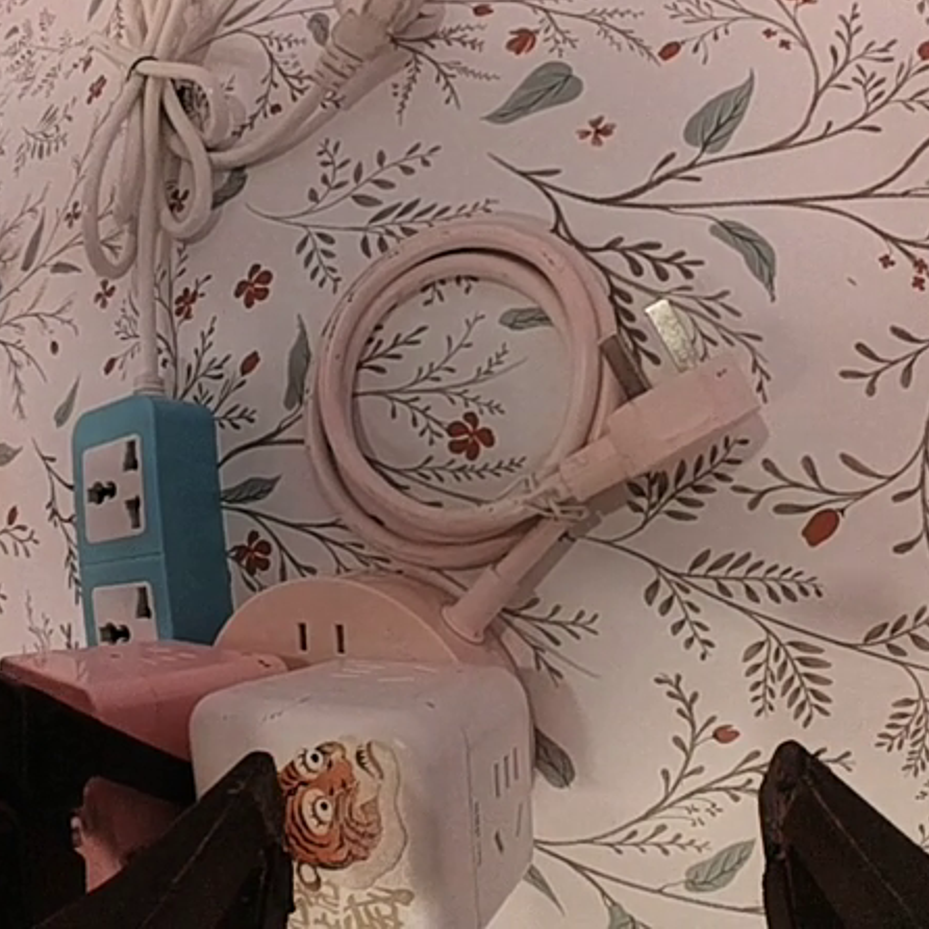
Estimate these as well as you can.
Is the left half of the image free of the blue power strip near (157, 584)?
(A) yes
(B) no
B

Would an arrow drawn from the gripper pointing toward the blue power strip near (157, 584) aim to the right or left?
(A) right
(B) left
B

